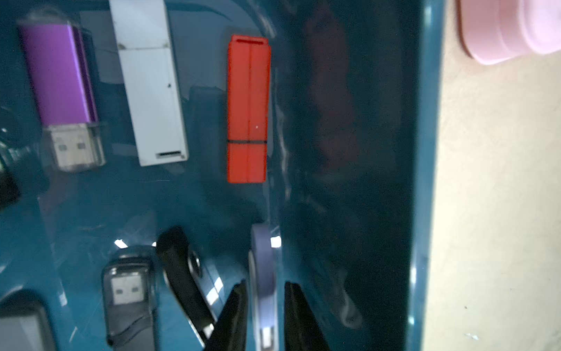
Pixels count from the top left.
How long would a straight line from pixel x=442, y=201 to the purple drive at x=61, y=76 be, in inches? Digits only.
7.3
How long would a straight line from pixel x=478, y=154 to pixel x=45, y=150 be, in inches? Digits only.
8.2
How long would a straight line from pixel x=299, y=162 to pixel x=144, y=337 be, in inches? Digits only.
4.0
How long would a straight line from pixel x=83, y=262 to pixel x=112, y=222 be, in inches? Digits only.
0.8
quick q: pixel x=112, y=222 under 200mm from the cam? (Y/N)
Y.
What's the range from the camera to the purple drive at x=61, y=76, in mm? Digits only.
74
